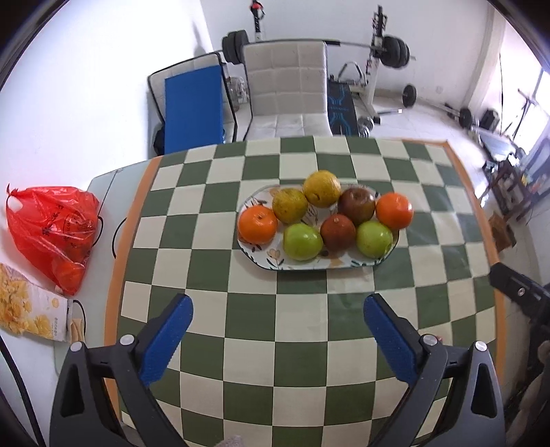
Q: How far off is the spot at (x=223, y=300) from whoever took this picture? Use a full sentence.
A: The distance between the camera and the spot at (x=223, y=300) comes out to 31.7 cm.
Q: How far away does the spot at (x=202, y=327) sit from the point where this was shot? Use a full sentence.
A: Looking through the camera, the spot at (x=202, y=327) is about 29.9 cm away.
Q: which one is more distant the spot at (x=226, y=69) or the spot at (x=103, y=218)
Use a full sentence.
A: Out of the spot at (x=226, y=69) and the spot at (x=103, y=218), the one further from the camera is the spot at (x=226, y=69).
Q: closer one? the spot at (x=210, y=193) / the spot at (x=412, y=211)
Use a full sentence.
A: Comparing how far the spot at (x=210, y=193) and the spot at (x=412, y=211) are from the camera, the nearer is the spot at (x=412, y=211).
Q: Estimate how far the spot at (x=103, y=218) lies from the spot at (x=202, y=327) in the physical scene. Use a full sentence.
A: A straight line from the spot at (x=202, y=327) to the spot at (x=103, y=218) would be 42.3 cm long.
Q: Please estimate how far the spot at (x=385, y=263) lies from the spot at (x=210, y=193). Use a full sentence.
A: Going straight from the spot at (x=385, y=263) to the spot at (x=210, y=193) covers 35.7 cm.
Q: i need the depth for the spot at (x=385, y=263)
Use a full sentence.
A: The distance from the camera to the spot at (x=385, y=263) is 31.6 cm.
